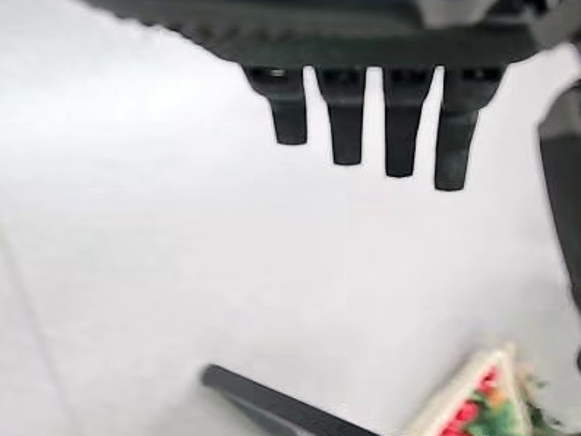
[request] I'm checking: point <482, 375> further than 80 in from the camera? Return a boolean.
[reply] false
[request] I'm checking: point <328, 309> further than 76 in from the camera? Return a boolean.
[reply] false
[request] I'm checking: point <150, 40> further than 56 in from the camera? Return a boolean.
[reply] false
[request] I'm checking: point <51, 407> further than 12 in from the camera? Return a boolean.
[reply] true
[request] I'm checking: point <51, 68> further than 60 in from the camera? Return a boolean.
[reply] false
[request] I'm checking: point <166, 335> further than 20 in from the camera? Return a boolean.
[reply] true
